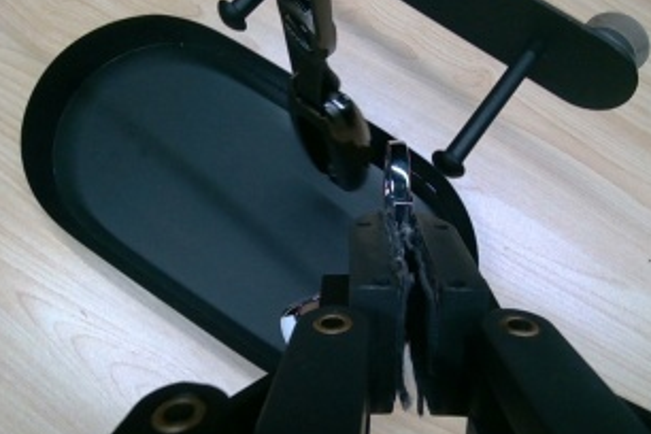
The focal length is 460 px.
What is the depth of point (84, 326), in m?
0.28
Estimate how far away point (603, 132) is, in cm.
31.8
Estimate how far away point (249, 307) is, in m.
0.29
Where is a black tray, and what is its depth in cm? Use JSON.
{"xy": [171, 175], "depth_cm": 30.3}
